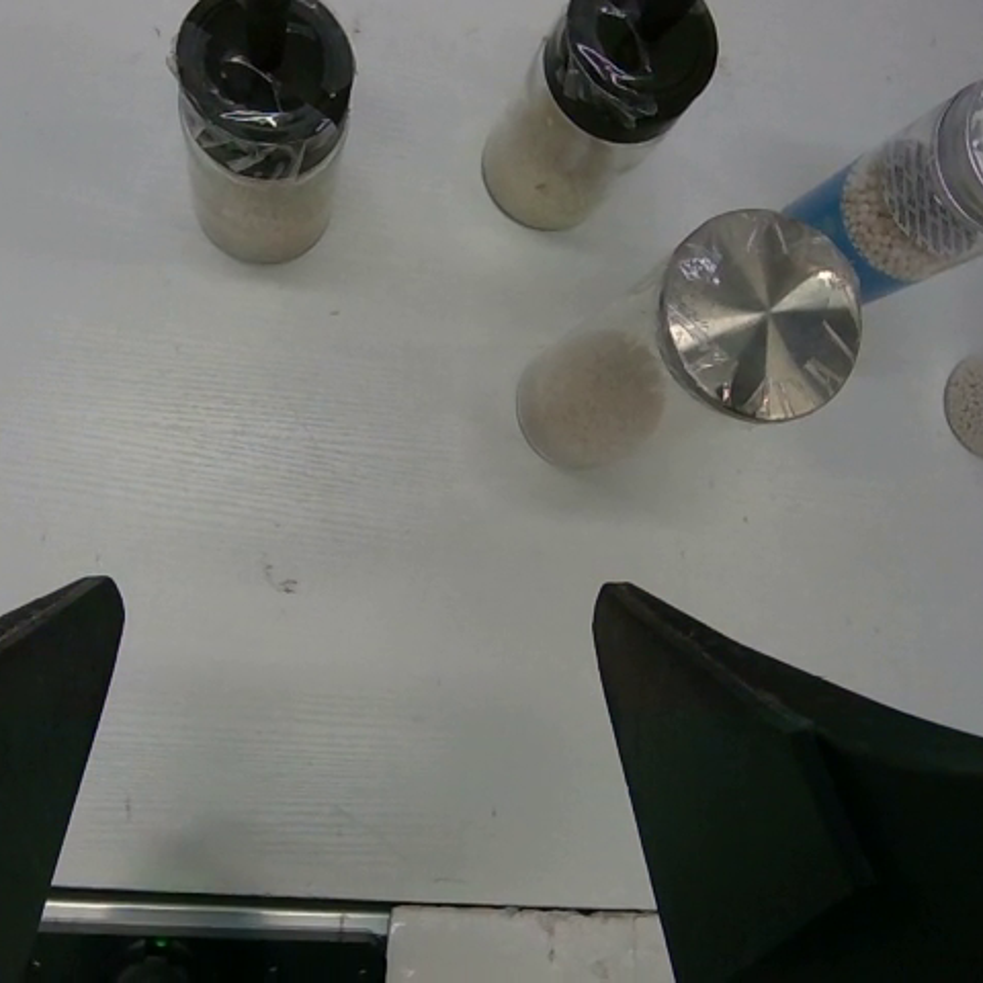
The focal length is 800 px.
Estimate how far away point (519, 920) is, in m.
0.365
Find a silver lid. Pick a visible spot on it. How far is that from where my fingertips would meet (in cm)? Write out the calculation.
Where the fingertips would meet: at (357, 595), depth ~ 14.9 cm
Silver lid: at (760, 291), depth ~ 24.2 cm
Ahead = object depth - fingertip depth = 24.2 - 14.9 = 9.3 cm
Right of the fingertips ~ 11.9 cm
Down from the fingertips ~ -8.2 cm
Distance = sqrt(ahead**2 + right**2 + down**2) = sqrt(9.3**2 + 11.9**2 + (-8.2)**2) = 17.2 cm
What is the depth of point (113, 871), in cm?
34.1
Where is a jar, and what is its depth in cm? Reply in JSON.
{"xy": [953, 189], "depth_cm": 27.7}
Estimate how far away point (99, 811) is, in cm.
34.2
